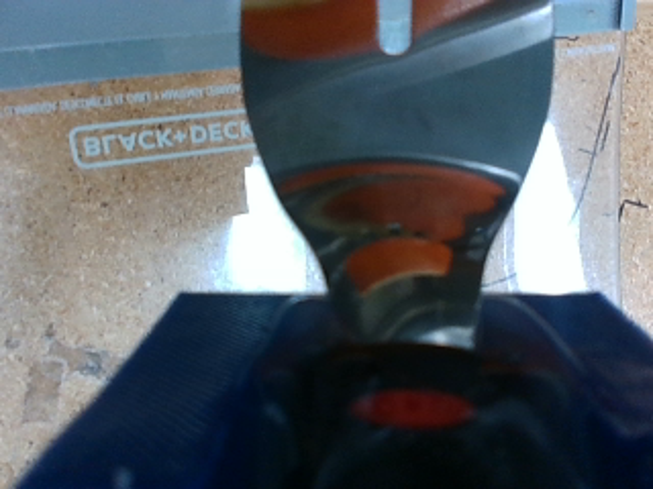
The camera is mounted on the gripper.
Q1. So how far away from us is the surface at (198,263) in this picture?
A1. Roughly 237 millimeters

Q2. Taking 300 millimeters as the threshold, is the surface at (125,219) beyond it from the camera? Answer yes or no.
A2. No

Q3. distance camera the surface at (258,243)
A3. Roughly 243 millimeters

